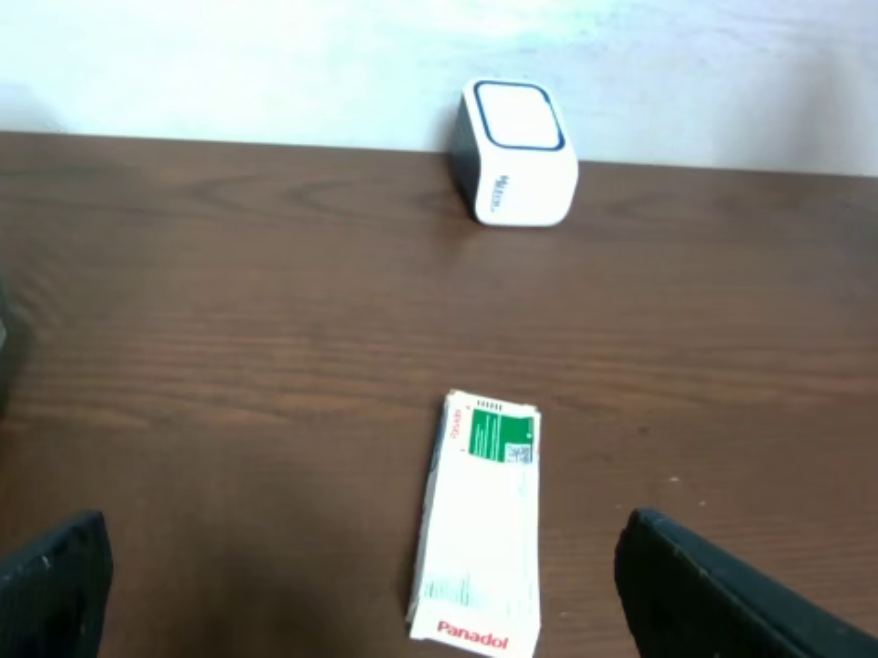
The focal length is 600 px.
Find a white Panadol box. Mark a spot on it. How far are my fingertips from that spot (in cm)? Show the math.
Where the fingertips would meet: at (358, 541), depth ≈ 9.5 cm
White Panadol box: at (476, 583), depth ≈ 25.4 cm
Forward = object depth − fingertip depth = 25.4 − 9.5 = 15.9 cm
Right of the fingertips ≈ 4.9 cm
Down from the fingertips ≈ 7.5 cm
Distance = √(forward² + right² + down²) = √(15.9² + 4.9² + 7.5²) = 18.3 cm
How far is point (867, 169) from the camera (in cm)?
69.4
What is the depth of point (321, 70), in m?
0.548
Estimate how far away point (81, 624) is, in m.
0.087
